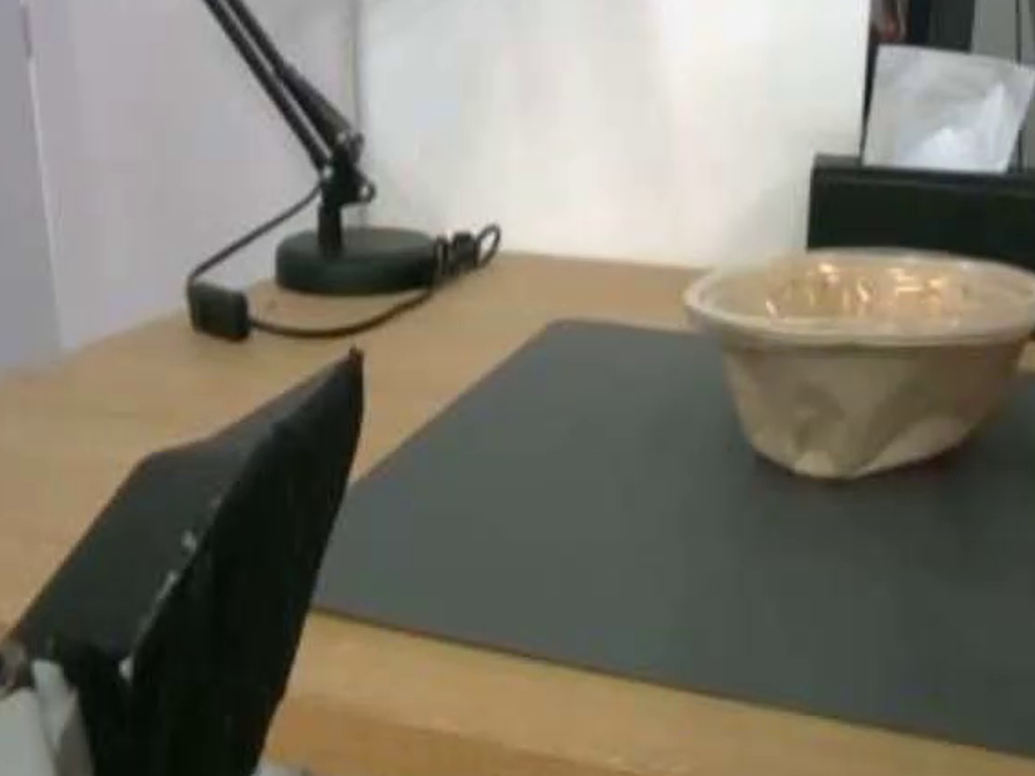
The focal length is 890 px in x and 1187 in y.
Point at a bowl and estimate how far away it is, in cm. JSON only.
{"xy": [873, 354], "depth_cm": 40.0}
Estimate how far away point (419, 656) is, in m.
0.32
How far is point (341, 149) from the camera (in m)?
0.79
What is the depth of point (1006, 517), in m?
0.41
